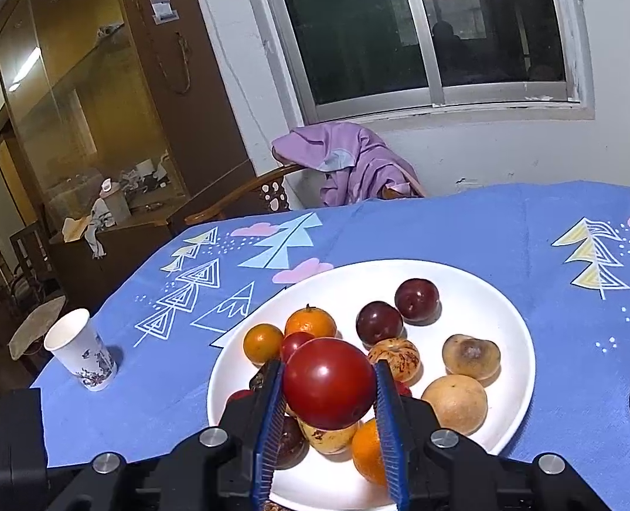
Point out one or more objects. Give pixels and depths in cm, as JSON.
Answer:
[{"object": "cup", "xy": [79, 357], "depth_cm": 33.9}, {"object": "red tomato", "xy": [329, 384], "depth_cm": 10.0}]

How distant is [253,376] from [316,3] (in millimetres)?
1446

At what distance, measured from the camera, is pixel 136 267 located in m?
1.281

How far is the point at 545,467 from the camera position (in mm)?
56

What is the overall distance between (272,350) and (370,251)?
199 millimetres

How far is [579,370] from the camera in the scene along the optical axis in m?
0.219

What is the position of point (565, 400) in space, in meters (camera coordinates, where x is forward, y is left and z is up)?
(0.204, -0.185, -0.105)

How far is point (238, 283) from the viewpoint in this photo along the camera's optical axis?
0.481 meters

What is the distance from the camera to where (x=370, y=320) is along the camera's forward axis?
0.288 m

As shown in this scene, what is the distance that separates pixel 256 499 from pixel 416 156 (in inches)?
52.62

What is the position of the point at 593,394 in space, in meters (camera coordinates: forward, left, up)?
(0.196, -0.210, -0.102)

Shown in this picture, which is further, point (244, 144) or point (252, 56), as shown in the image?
point (244, 144)

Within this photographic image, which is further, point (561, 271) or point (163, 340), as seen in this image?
point (163, 340)

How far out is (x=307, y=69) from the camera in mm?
1386

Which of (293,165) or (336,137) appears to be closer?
(336,137)

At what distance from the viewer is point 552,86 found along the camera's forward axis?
1010mm

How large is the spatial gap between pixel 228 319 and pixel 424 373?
0.794 ft

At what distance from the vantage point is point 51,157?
1.463m
